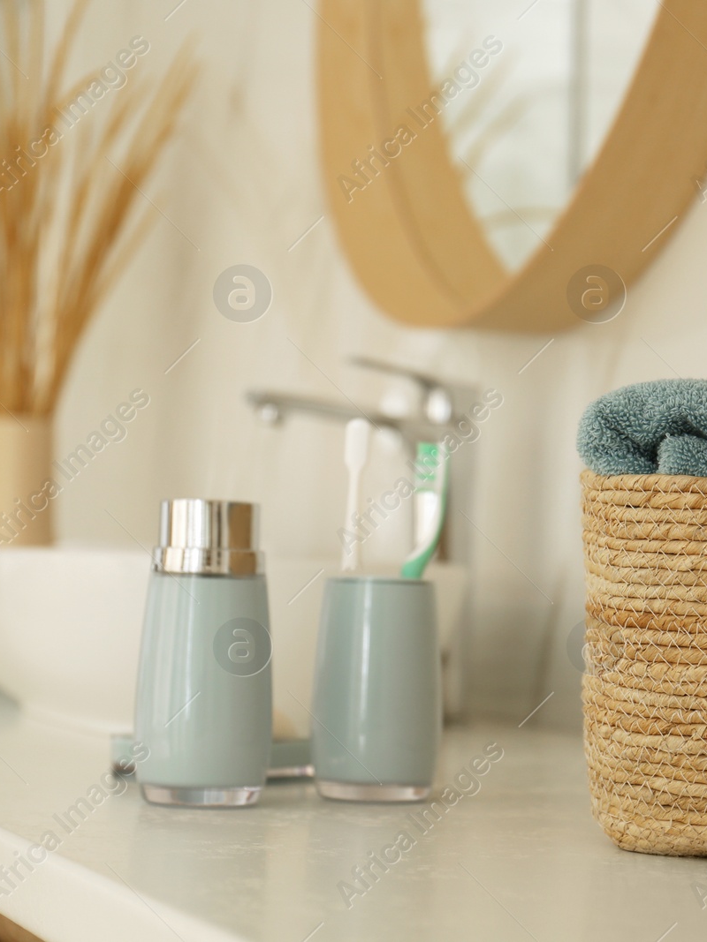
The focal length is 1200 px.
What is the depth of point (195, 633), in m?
0.639
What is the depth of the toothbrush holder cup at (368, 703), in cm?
67.2
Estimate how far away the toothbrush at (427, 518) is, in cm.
79.1
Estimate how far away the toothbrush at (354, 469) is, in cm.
85.6
